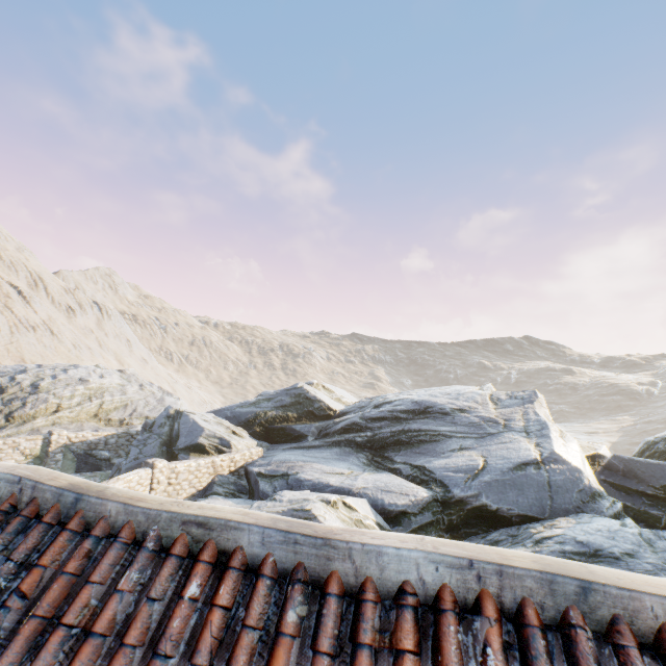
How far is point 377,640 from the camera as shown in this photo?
1571 millimetres

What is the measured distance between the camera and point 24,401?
21.7 m

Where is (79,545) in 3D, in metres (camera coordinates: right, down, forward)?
(-1.54, 1.30, 2.03)

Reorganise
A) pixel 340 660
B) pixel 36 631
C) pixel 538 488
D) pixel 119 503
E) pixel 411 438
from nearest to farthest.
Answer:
pixel 340 660, pixel 36 631, pixel 119 503, pixel 538 488, pixel 411 438

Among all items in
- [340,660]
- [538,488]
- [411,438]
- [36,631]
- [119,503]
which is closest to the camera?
[340,660]

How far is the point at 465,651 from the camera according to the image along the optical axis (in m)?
1.50

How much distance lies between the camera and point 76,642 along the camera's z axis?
1.65 m

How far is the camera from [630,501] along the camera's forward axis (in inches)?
534

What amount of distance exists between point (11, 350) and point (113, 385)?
31.2 m

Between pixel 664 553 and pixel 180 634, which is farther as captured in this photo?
pixel 664 553

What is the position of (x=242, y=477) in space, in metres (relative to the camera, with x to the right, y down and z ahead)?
(-4.54, 7.28, 16.81)

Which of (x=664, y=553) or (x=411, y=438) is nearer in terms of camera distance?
(x=664, y=553)

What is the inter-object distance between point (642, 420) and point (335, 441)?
293ft

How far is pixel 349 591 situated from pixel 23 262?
96.2m

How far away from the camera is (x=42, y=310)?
58844mm

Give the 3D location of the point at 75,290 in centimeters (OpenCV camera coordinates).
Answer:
(-6033, -987, 7800)

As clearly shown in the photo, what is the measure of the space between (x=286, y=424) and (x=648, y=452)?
19.2 m

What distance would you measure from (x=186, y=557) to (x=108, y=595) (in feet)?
1.35

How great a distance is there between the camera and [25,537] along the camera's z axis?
205 cm

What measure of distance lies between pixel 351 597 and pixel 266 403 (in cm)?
2147

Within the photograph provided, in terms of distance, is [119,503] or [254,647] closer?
[254,647]

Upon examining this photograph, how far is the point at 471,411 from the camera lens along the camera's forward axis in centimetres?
1714

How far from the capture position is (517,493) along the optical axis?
1155 centimetres
